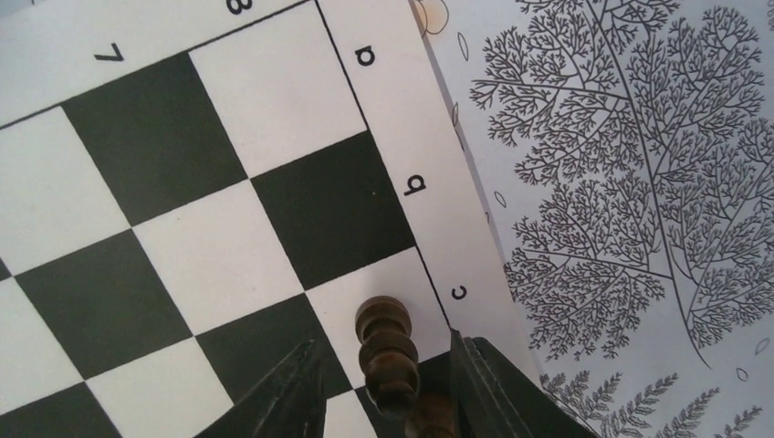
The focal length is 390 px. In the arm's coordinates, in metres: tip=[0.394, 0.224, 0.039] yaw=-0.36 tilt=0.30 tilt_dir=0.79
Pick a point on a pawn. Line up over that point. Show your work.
Pawn: at (388, 355)
Going straight down, the gripper lands at: (396, 361)
Error right in the picture ≈ -0.002 m
Error up in the picture ≈ 0.002 m
Picture right, in the arm's axes = (cos(yaw), sin(yaw)) = (cos(-0.36), sin(-0.36)) = (0.936, -0.352)
Picture up, in the arm's axes = (-sin(yaw), cos(yaw)) = (0.352, 0.936)
Move = error right · picture right + error up · picture up = -0.002 · (0.936, -0.352) + 0.002 · (0.352, 0.936) = (-0.001, 0.003) m
Target = tip + move = (0.394, 0.224) + (-0.001, 0.003) = (0.393, 0.227) m
Distance to move = √((-0.001)² + 0.003²) = 0.003 m
Lined up before moving (within 0.02 m)? 0.003 < 0.02, so yes
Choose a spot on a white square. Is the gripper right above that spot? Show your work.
White square: at (280, 93)
Going straight down, the gripper lands at: (396, 361)
Error right in the picture ≈ -0.028 m
Error up in the picture ≈ 0.066 m
Picture right, in the arm's axes = (cos(yaw), sin(yaw)) = (cos(-0.36), sin(-0.36)) = (0.936, -0.352)
Picture up, in the arm's axes = (-sin(yaw), cos(yaw)) = (0.352, 0.936)
Move = error right · picture right + error up · picture up = -0.028 · (0.936, -0.352) + 0.066 · (0.352, 0.936) = (-0.003, 0.072) m
Target = tip + move = (0.394, 0.224) + (-0.003, 0.072) = (0.391, 0.296) m
Distance to move = √((-0.003)² + 0.072²) = 0.072 m
Lined up (within 0.02 m)? 0.072 ≥ 0.02, so no
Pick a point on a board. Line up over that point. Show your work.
Board: at (237, 192)
Going straight down, the gripper lands at: (396, 361)
Error right in the picture ≈ -0.042 m
Error up in the picture ≈ 0.040 m
Picture right, in the arm's axes = (cos(yaw), sin(yaw)) = (cos(-0.36), sin(-0.36)) = (0.936, -0.352)
Picture up, in the arm's axes = (-sin(yaw), cos(yaw)) = (0.352, 0.936)
Move = error right · picture right + error up · picture up = -0.042 · (0.936, -0.352) + 0.040 · (0.352, 0.936) = (-0.025, 0.052) m
Target = tip + move = (0.394, 0.224) + (-0.025, 0.052) = (0.369, 0.276) m
Distance to move = √((-0.025)² + 0.052²) = 0.058 m
Lined up before moving (within 0.02 m)? 0.058 ≥ 0.02, so no
